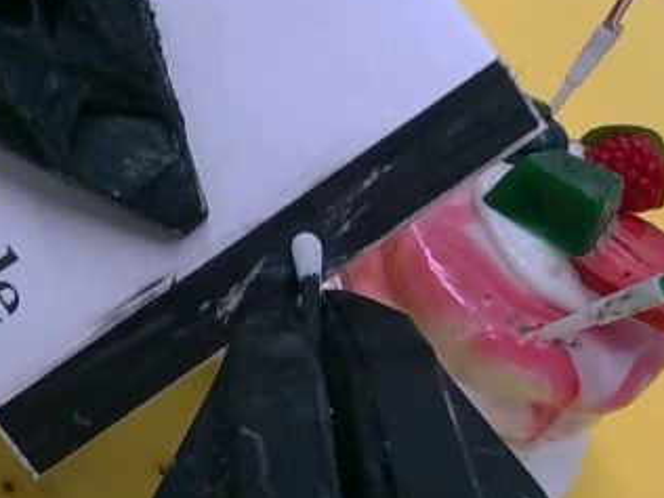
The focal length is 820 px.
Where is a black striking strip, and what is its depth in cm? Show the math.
Position in the image: (463, 133)
Edges: (15, 444), (520, 93)
Apparent size = √((520 − 15)² + (444 − 93)²) = 615 px
True size ≈ 8.3 cm
Depth = focal length × true size / apparent size = 820 × 8.3 / 615 = 11.1 cm
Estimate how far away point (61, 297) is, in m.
0.11
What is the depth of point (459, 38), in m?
0.11
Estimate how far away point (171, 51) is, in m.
0.11
